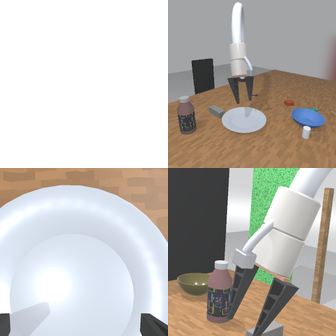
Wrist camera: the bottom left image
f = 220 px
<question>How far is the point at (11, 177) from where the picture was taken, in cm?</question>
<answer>20.3cm</answer>
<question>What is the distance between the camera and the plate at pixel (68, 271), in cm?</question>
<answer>19.5cm</answer>
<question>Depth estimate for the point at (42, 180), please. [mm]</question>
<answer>207mm</answer>
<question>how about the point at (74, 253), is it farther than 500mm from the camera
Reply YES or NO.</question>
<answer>NO</answer>
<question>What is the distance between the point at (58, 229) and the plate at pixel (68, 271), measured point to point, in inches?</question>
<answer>1.5in</answer>
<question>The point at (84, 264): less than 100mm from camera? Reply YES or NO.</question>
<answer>NO</answer>
